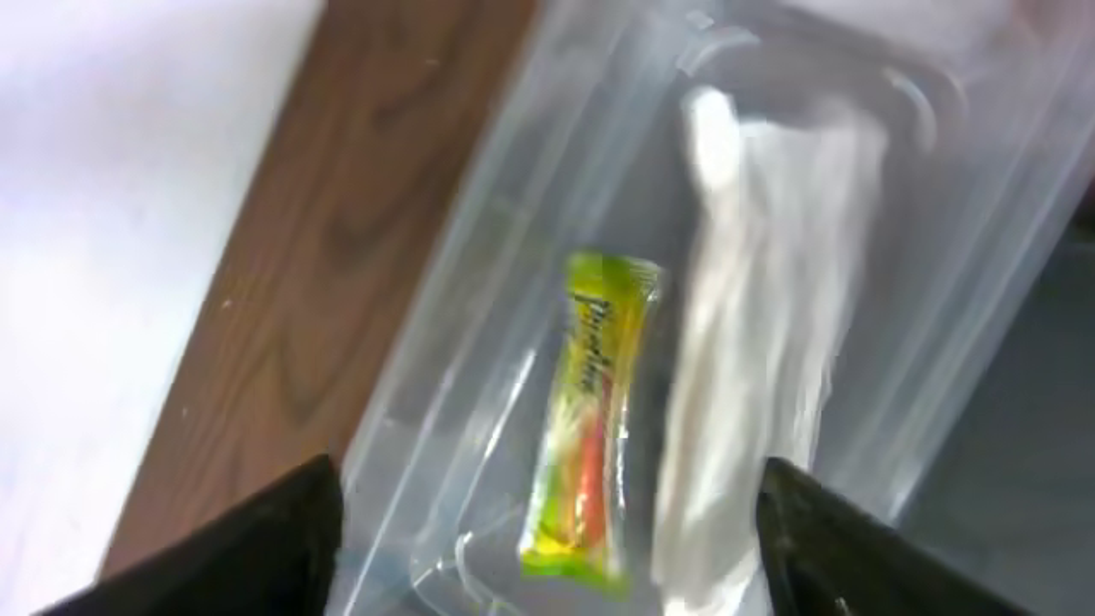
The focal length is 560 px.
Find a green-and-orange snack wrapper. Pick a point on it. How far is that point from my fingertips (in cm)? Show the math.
Where the fingertips would meet: pixel (541, 509), depth ≈ 9.5 cm
Green-and-orange snack wrapper: pixel (589, 420), depth ≈ 22.8 cm
Ahead = object depth − fingertip depth = 22.8 − 9.5 = 13.3 cm
Right of the fingertips ≈ 2.0 cm
Down from the fingertips ≈ 1.2 cm
Total distance = √(ahead² + right² + down²) = √(13.3² + 2.0² + 1.2²) = 13.5 cm
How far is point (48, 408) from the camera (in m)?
0.285
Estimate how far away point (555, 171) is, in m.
0.264
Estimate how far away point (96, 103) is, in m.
0.245
